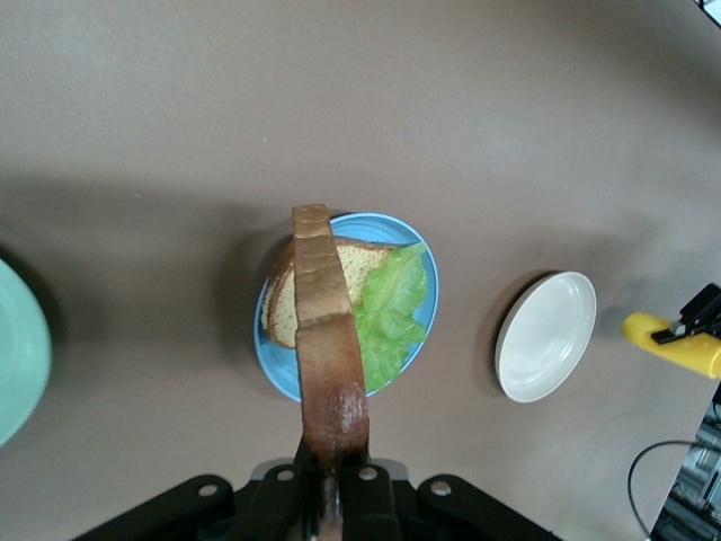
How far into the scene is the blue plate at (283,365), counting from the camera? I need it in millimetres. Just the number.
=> 411
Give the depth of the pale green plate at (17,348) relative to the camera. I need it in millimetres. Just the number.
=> 296
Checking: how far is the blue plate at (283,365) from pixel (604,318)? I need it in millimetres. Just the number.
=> 566
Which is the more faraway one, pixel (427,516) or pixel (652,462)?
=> pixel (652,462)
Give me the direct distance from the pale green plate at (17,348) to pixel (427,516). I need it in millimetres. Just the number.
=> 316
